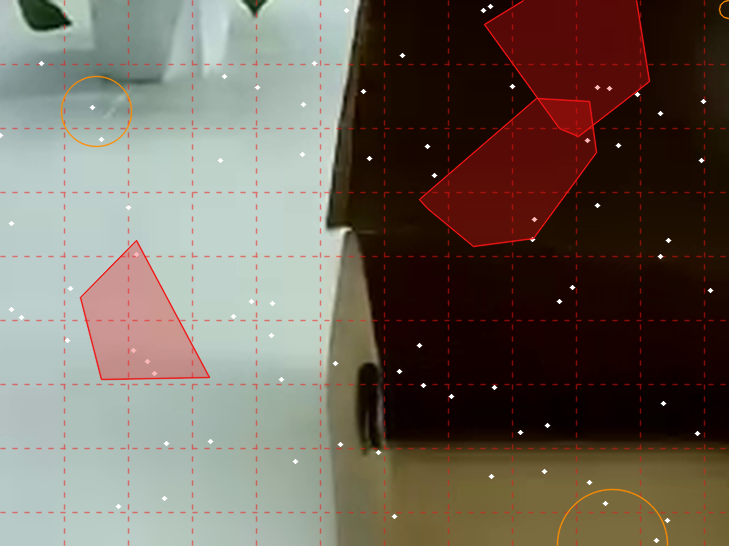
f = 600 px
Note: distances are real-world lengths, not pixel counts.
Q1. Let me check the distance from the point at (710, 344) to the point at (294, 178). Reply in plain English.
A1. The distance separating the point at (710, 344) and the point at (294, 178) is roughly 29 cm.

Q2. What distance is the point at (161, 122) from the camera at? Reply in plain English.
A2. Looking through the camera, the point at (161, 122) is about 46 cm away.

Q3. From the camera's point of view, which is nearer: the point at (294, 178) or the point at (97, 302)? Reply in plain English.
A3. When the point at (294, 178) and the point at (97, 302) are compared by distance to the camera, the closer is the point at (97, 302).

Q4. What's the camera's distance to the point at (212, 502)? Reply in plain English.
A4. The image puts the point at (212, 502) at a depth of 22 cm.

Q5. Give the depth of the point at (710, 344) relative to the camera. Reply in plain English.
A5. Judging by eye, the point at (710, 344) is 24 cm from the camera.

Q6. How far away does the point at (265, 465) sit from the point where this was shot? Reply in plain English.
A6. From the viewpoint of this photo, the point at (265, 465) is 23 cm away.

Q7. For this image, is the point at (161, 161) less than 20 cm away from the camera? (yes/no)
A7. no

